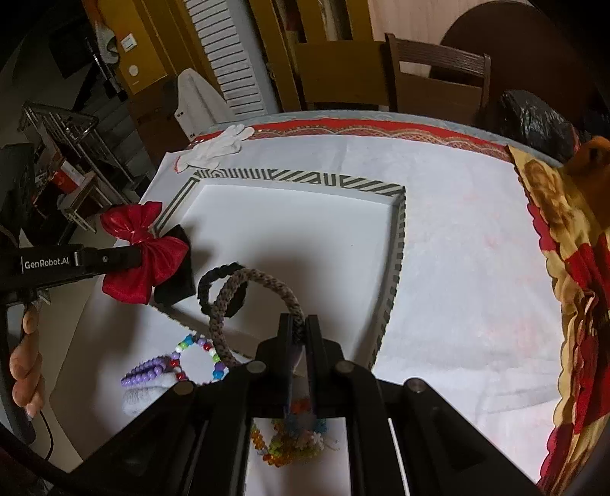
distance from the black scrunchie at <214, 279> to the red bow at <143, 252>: 4in.
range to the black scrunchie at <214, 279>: 10in.
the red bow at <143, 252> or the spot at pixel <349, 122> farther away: The spot at pixel <349, 122>.
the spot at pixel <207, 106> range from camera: 30in.
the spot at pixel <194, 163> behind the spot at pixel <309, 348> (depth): 13in.
